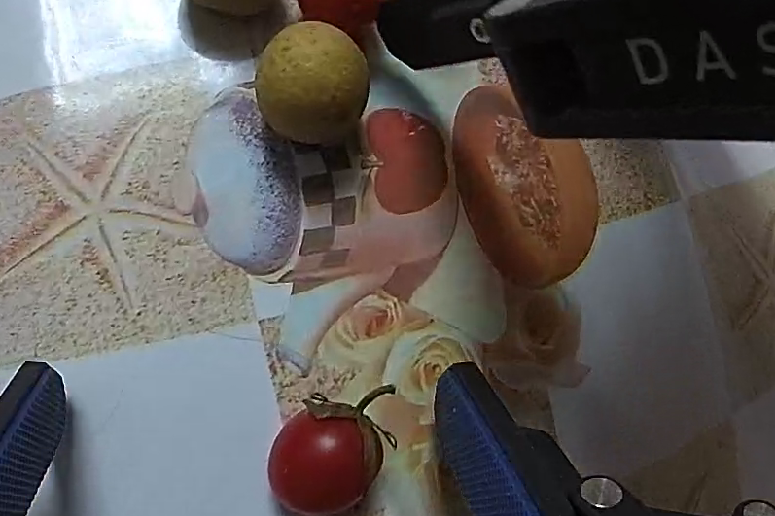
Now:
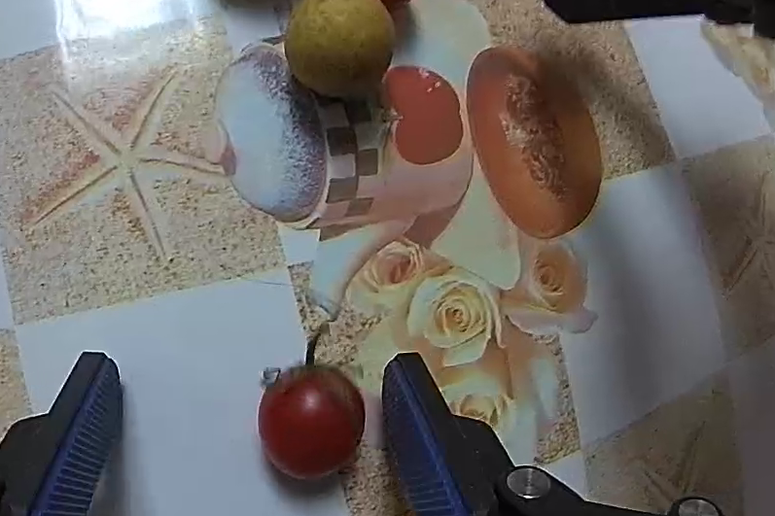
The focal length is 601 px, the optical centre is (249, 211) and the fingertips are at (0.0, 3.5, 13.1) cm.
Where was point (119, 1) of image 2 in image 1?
[92, 46]
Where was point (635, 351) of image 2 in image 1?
[631, 403]
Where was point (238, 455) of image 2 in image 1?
[205, 510]
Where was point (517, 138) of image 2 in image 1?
[507, 182]
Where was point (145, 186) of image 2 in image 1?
[114, 237]
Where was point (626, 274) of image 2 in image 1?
[623, 322]
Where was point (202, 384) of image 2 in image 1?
[170, 438]
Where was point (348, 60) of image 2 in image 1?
[323, 105]
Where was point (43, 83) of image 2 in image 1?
[16, 130]
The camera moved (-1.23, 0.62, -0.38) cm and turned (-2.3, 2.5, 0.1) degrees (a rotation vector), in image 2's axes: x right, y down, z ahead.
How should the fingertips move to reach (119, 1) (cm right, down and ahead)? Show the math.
In image 1: (92, 46)
Lens distortion: small
Without the rotation = (92, 46) rotated by (2.3, -2.5, -0.1) degrees = (61, 18)
Shift in x = 61 - 119 = -58 px
Pixels from centre = 61 - 249 = -188 px
Depth = (focal length · move right - pixels from centre · move ahead) / shift = (601 · (-1.23) - (-188) · (-0.38)) / (-58) = (-739.23 - 71.44) / (-58) = -810.67 / (-58) = 14.0 cm
Right of the camera ≈ -3.2 cm
Down from the camera ≈ -5.2 cm
Offset = (right, down, depth) - fingertips = (-3.2, -5.2, 14.0) - (0.0, 3.5, 13.1) = (-3.2, -8.7, 0.9) cm
Between the fingers? no
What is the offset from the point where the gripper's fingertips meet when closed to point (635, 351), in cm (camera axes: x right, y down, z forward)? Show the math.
In image 1: (631, 403)
Lens distortion: large, but it has little effect on this depth
Without the rotation = (631, 403) rotated by (2.3, -2.5, -0.1) degrees = (591, 372)
Shift in x = 591 - 635 = -44 px
Pixels from centre = 591 - 249 = 342 px
Depth = (focal length · move right - pixels from centre · move ahead) / shift = (601 · (-1.23) - 342 · (-0.38)) / (-44) = (-739.23 - (-129.96)) / (-44) = -609.27 / (-44) = 13.8 cm
Right of the camera ≈ 10.7 cm
Down from the camera ≈ 3.9 cm
Offset = (right, down, depth) - fingertips = (10.7, 3.9, 13.8) - (0.0, 3.5, 13.1) = (10.7, 0.4, 0.7) cm
Between the fingers? no
